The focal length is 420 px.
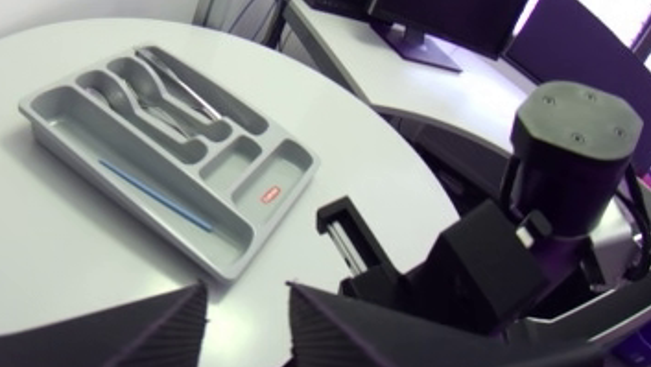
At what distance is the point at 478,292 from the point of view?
0.143 meters

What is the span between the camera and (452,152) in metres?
2.287

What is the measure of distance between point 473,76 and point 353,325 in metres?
1.660

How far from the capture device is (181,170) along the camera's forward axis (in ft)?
1.598

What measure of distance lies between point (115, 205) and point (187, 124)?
0.637 ft

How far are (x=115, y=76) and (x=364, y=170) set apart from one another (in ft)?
1.468

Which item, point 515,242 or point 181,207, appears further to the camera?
point 181,207

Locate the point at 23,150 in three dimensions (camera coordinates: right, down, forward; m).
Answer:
(-0.391, -0.045, 0.441)

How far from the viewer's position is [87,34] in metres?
0.675

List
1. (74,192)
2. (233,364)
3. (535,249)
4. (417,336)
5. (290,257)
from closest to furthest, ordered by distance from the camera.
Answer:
(417,336) → (535,249) → (233,364) → (74,192) → (290,257)

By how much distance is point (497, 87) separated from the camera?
64.24 inches

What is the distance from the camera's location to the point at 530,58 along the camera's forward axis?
4.904 feet

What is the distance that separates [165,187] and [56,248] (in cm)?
16.4

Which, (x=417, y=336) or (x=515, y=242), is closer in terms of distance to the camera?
(x=417, y=336)

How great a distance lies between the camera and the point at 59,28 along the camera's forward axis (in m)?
0.650

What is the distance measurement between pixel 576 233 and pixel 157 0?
1.136 m

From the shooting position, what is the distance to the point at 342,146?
2.515ft

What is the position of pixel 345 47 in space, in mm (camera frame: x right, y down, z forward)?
(66, -384, 1144)

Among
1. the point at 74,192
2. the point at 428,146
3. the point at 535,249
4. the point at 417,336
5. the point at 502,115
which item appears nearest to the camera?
the point at 417,336

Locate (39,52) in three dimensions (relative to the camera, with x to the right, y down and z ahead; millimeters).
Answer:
(-490, -236, 580)

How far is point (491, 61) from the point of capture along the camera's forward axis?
1.898 meters

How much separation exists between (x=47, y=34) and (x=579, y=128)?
2.696 feet
